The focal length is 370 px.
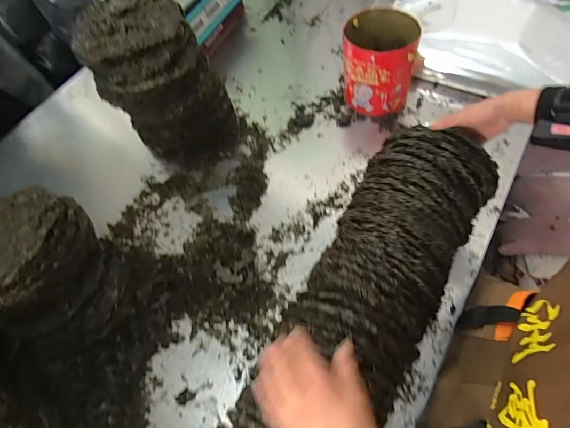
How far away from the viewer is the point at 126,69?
2.257 ft

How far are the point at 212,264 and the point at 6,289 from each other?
0.321 meters

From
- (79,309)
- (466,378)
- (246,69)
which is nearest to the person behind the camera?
(466,378)

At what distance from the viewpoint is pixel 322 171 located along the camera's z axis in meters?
0.870

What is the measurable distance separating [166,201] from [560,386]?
2.653ft

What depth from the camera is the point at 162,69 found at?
69.8 centimetres

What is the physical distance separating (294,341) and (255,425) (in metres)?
0.126

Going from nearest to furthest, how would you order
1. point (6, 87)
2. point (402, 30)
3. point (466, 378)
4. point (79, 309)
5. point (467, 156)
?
point (466, 378) < point (467, 156) < point (79, 309) < point (402, 30) < point (6, 87)

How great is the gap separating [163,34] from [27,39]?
1436mm

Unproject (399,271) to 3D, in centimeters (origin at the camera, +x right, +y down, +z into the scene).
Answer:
(16.7, 8.2, 51.5)

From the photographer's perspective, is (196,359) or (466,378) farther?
(196,359)

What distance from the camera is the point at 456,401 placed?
0.411m

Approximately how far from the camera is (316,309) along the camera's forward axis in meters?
0.517

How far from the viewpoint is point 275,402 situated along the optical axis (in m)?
0.402

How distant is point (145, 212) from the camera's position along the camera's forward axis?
2.857 ft

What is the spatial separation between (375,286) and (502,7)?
914 millimetres

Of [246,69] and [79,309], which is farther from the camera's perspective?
[246,69]

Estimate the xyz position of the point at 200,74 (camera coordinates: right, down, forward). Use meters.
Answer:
(-0.166, -0.285, 0.772)

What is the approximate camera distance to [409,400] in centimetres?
61.1

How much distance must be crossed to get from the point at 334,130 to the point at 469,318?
0.565 m

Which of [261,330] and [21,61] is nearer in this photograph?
[261,330]

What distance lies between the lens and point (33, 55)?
1.782 m

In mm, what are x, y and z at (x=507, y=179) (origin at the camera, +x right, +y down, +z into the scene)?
(515, -80, 797)
